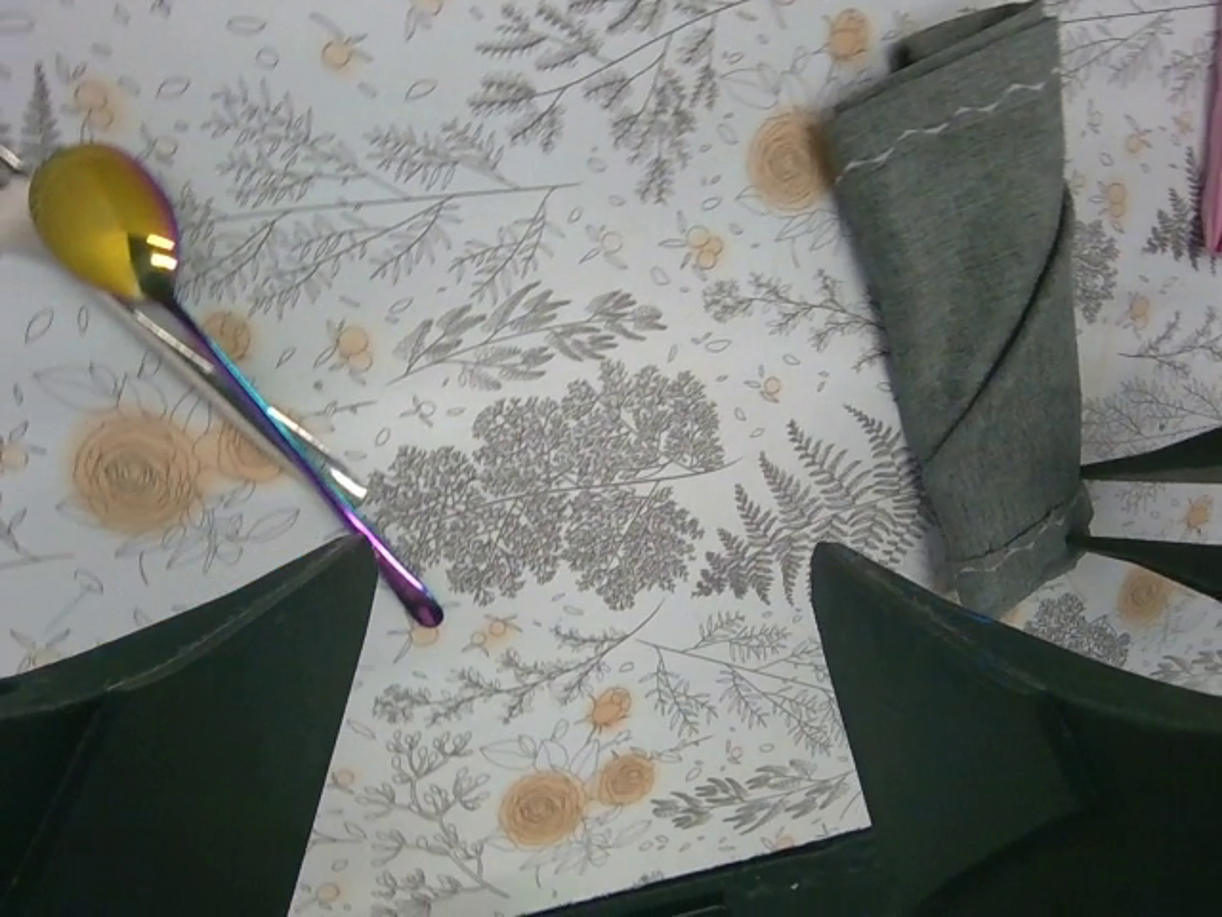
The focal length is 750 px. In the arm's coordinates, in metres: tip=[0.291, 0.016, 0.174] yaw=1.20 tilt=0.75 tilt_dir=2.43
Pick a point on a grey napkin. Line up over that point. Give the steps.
Grey napkin: at (948, 153)
Going straight down, the gripper lands at: (475, 443)
Error right in the picture ≈ 0.186 m
Error up in the picture ≈ 0.114 m
Picture right, in the arm's axes = (cos(yaw), sin(yaw)) = (cos(1.20), sin(1.20)) = (0.362, 0.932)
Picture up, in the arm's axes = (-sin(yaw), cos(yaw)) = (-0.932, 0.362)
Move = error right × picture right + error up × picture up = 0.186 × (0.362, 0.932) + 0.114 × (-0.932, 0.362) = (-0.039, 0.215) m
Target = tip + move = (0.291, 0.016) + (-0.039, 0.215) = (0.252, 0.231) m
Distance to move = √((-0.039)² + 0.215²) = 0.219 m
Lined up already (within 0.02 m)? 0.219 ≥ 0.02, so no
